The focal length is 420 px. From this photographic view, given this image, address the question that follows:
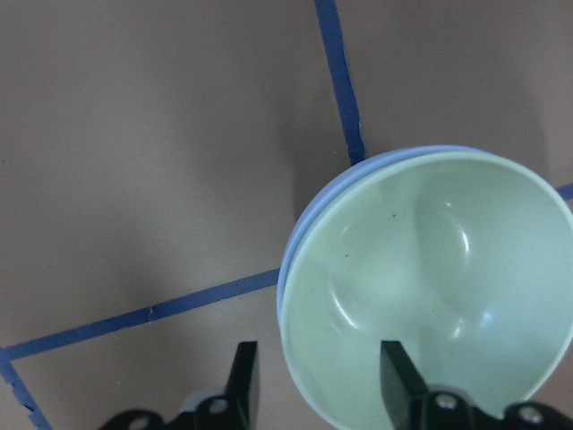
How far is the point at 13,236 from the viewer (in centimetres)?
23.1

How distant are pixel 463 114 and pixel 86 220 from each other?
21.4cm

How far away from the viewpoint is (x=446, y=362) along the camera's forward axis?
0.767ft

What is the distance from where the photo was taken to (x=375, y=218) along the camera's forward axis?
224 millimetres

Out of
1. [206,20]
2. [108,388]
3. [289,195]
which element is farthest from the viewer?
[108,388]

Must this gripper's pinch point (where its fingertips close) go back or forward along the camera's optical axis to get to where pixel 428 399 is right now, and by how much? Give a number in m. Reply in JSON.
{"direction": "back", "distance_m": 0.048}

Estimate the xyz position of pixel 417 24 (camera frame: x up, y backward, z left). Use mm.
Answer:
(95, -206, -65)

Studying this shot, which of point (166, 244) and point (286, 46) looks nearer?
point (286, 46)

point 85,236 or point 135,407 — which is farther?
point 135,407

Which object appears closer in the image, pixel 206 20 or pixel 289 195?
pixel 206 20

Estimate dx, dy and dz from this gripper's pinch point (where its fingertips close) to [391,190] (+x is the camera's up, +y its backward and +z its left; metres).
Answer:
(0.071, -0.057, -0.042)

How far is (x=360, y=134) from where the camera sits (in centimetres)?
22.4

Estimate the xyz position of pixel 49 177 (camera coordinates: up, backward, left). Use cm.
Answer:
(2.1, -22.2, 12.7)

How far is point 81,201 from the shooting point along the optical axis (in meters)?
0.227

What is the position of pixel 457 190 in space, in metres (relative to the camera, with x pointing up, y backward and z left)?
(0.013, -0.211, -0.086)

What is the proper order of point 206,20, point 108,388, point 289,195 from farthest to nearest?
point 108,388 > point 289,195 > point 206,20

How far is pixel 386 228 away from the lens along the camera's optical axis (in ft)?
0.743

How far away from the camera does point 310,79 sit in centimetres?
21.2

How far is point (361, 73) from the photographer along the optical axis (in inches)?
8.38

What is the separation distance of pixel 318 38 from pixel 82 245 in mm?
171

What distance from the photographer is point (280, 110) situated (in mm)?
217

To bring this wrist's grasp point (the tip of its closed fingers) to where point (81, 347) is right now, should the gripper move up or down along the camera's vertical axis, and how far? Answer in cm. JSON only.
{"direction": "down", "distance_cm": 2.3}

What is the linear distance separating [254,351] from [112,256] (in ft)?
0.426

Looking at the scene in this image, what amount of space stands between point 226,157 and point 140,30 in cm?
7.3

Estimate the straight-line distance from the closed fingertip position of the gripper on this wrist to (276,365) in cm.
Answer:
11.9

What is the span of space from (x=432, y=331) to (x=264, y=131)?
14.9cm

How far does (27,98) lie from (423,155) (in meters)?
0.195
